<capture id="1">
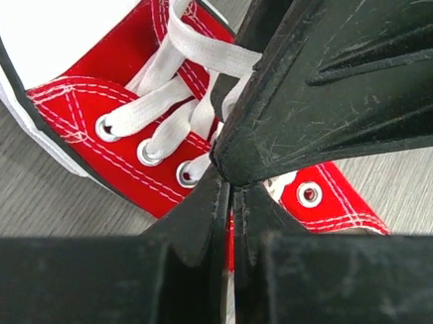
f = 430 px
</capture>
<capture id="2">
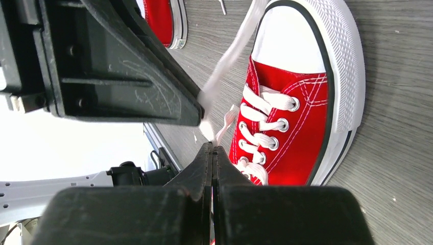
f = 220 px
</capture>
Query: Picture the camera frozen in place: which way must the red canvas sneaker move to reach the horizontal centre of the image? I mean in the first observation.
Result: right
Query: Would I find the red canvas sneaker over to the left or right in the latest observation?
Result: right
